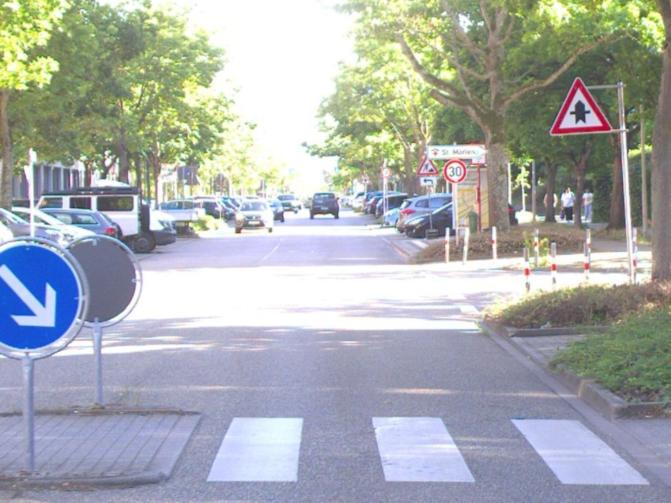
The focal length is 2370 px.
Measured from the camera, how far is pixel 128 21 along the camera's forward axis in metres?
61.9

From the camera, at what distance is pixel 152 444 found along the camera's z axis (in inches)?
595

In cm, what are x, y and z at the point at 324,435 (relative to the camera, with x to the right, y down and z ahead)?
(-8, 123, 1602)

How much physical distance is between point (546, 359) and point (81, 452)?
32.8ft

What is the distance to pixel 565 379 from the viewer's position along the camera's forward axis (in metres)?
21.2

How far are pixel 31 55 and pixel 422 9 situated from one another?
942cm

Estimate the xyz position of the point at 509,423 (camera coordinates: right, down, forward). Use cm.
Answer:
(125, 123, 1698)

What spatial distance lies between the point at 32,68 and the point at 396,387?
105ft

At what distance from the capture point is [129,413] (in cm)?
1728

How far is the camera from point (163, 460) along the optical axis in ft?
46.0

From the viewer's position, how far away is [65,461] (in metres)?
13.4

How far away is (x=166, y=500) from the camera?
12419mm

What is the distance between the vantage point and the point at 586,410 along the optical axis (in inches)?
714

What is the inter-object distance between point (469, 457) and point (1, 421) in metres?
4.10

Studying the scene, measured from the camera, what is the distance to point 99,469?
44.3ft

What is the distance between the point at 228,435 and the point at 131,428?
687 millimetres

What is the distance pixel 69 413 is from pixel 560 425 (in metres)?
3.56

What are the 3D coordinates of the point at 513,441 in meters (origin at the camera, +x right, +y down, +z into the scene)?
(1.18, 1.25, 15.60)
